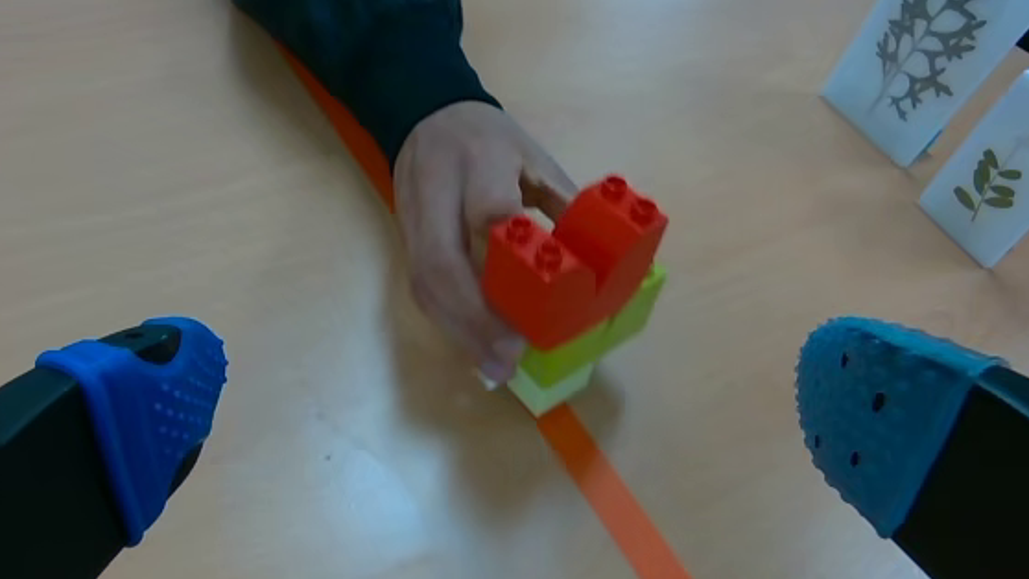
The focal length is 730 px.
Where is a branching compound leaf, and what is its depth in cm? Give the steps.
Pixel: (932, 15)
Edge pixels: (899, 6), (974, 41)
Apparent span = √((974 - 899)² + (41 - 6)²) = 83 px
Actual span ≈ 5.0 cm
Depth = focal length · actual span / apparent span = 730 · 5.0 / 83 = 44.0 cm
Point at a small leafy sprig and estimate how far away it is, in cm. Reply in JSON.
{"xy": [993, 190], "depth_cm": 40.5}
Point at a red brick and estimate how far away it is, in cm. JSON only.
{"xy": [581, 249], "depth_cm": 25.7}
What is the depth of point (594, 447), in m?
0.32
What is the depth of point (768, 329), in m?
0.37
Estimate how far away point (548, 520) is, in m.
0.30
